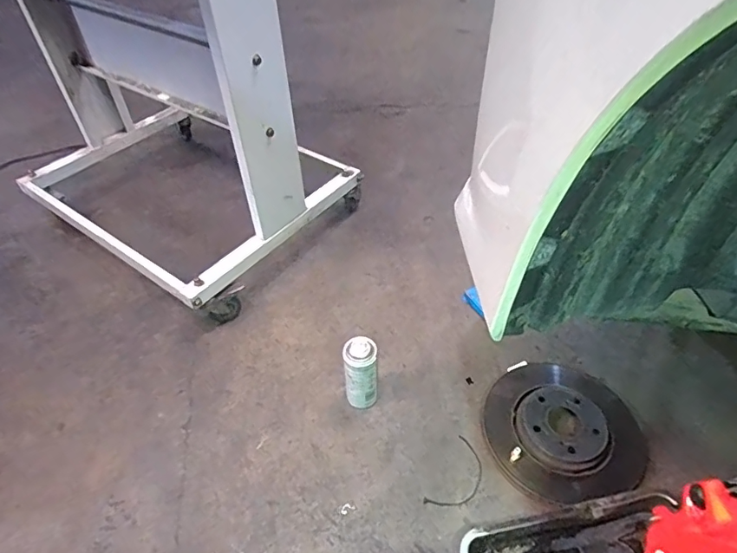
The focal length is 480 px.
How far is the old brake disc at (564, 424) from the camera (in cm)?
92.2
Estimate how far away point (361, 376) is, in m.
0.914
